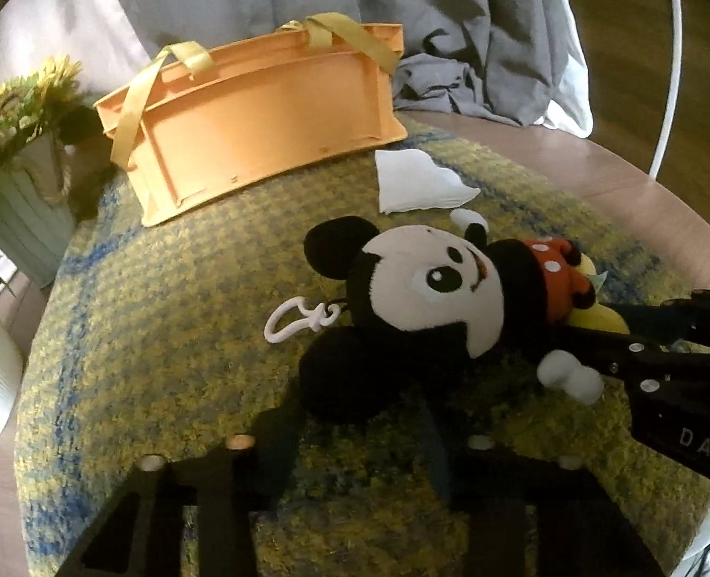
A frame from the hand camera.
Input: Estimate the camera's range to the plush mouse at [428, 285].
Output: That's 9.7cm.
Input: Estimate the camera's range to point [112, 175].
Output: That's 33.2cm.
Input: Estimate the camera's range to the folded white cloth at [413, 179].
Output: That's 23.2cm.
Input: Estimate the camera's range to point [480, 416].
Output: That's 11.1cm.
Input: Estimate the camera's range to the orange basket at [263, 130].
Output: That's 24.8cm.
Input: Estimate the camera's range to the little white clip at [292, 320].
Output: That's 15.6cm.
